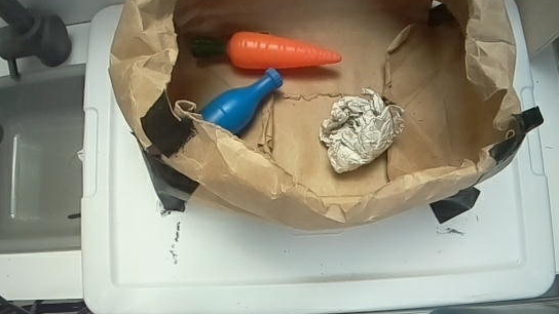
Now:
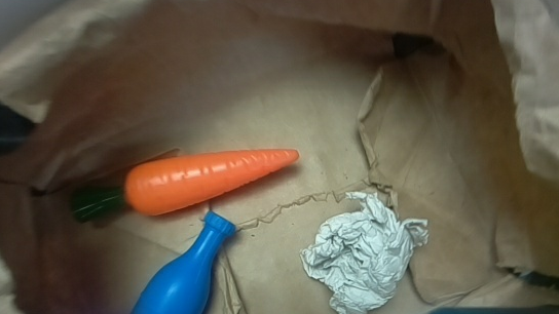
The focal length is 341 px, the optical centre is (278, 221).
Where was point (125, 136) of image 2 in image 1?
[237, 17]
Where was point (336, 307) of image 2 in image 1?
[330, 157]
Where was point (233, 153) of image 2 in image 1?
[302, 43]
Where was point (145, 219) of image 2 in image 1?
[231, 71]
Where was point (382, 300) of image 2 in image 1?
[361, 160]
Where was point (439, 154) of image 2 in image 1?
[435, 97]
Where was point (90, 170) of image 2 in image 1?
[208, 30]
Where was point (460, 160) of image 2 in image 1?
[448, 105]
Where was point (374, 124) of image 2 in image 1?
[397, 60]
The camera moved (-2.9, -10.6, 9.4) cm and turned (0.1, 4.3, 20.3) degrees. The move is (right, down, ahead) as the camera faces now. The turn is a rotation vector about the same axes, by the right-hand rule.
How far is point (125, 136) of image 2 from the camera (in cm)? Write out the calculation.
Same point in image 1: (237, 17)
Lens distortion: too large to triangulate
Depth ≈ 19.9 cm
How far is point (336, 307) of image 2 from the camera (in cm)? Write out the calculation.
Same point in image 1: (330, 157)
Lens distortion: small
Corrected for the turn = (330, 157) rotated by (-0.1, -4.3, -20.3) degrees = (279, 148)
Shift in y = 148 − 307 = -159 px
Pixels from centre = 148 − 221 = -73 px
Depth = (focal length × move down − pixels from centre × move ahead) / shift = (341 × (-10.6) − (-73) × 9.4) / (-159) = (-3614.6 − (-686.2)) / (-159) = -2928.4 / (-159) = 18.4 cm
